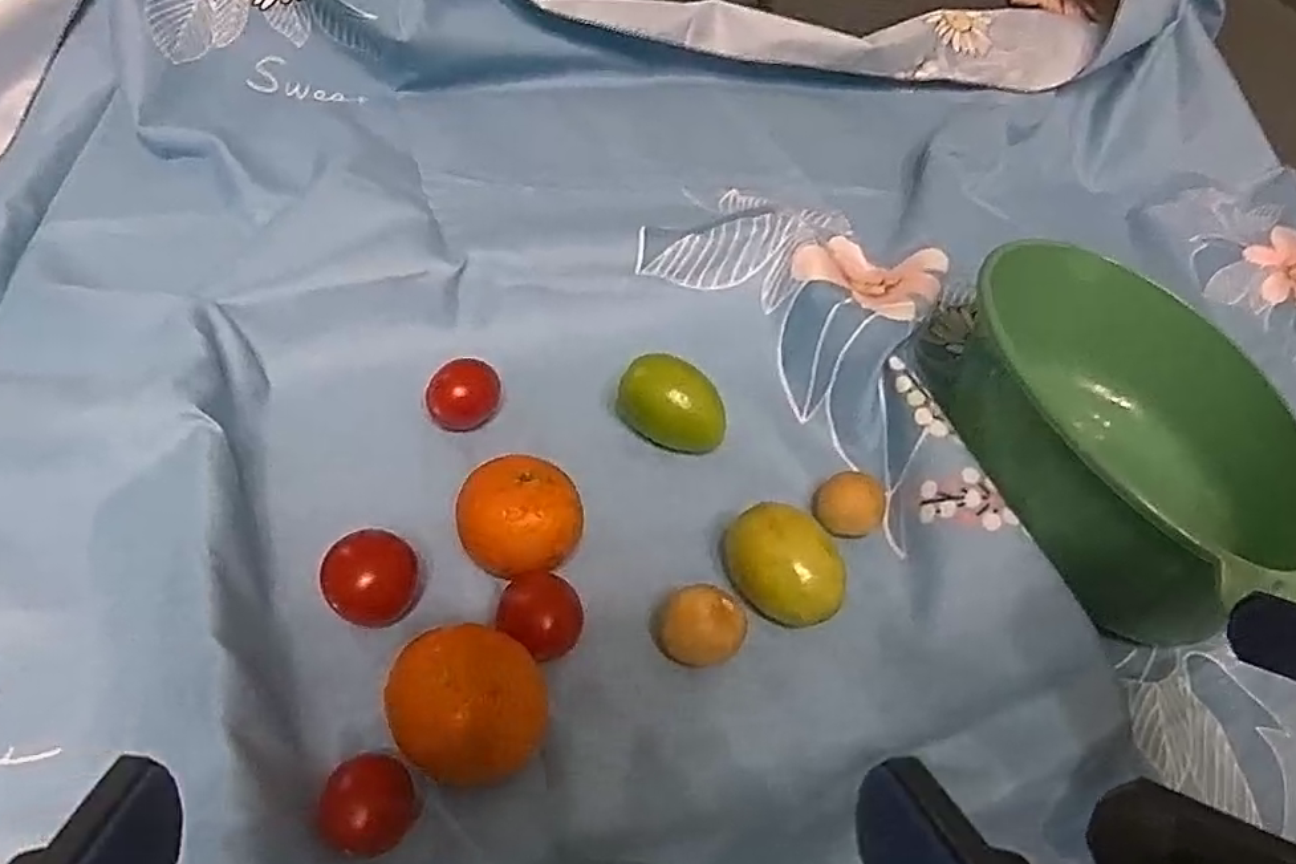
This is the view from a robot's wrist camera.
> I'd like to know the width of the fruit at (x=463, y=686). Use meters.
roughly 0.044 m
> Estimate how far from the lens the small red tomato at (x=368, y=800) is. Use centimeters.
roughly 20.7 cm
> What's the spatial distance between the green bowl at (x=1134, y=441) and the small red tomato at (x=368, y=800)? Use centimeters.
roughly 40.5 cm
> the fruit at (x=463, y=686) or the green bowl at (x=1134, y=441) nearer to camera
the fruit
